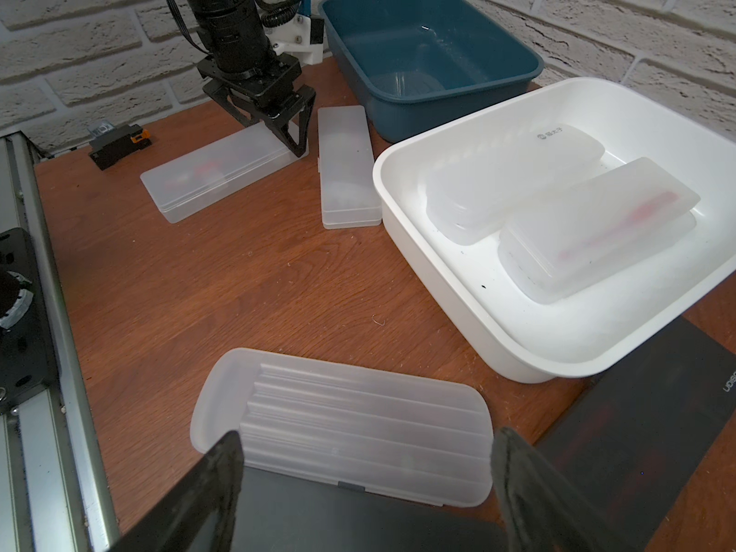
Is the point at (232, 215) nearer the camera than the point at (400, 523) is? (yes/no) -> no
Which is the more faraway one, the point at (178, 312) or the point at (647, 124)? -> point at (647, 124)
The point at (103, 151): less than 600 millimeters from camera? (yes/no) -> yes
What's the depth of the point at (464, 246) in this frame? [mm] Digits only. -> 330
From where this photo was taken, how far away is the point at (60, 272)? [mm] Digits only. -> 322
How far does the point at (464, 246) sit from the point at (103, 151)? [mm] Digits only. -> 463
